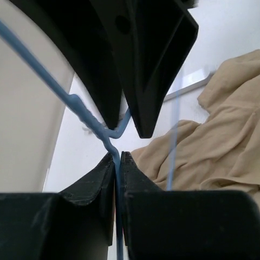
How much does the wrist need to advance for the fingertips to be even with the t-shirt at pixel (239, 135)?
134 mm more.
Sideways, where's the t-shirt at pixel (239, 135) compared to the fingertips?
From here, 193 mm to the right.
